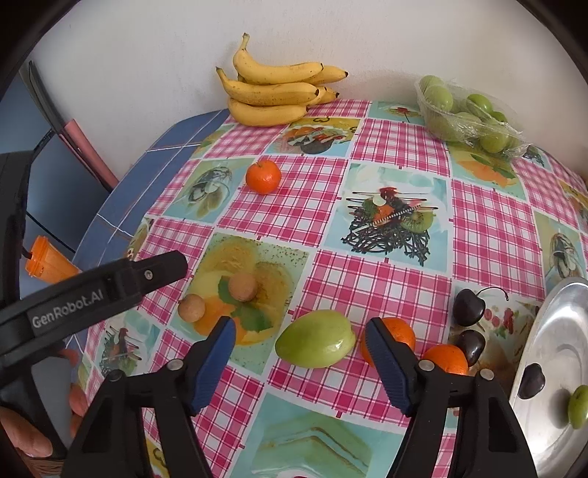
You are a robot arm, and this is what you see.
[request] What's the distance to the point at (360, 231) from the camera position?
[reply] 7.9 inches
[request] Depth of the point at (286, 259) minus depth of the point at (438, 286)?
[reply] 1.8 inches
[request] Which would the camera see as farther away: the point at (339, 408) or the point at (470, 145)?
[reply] the point at (470, 145)
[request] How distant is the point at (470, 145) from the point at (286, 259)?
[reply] 11.5 inches
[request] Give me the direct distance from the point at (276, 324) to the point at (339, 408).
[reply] 3.3 inches
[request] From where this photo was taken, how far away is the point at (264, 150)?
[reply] 11.6 inches
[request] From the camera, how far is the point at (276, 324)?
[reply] 7.0 inches
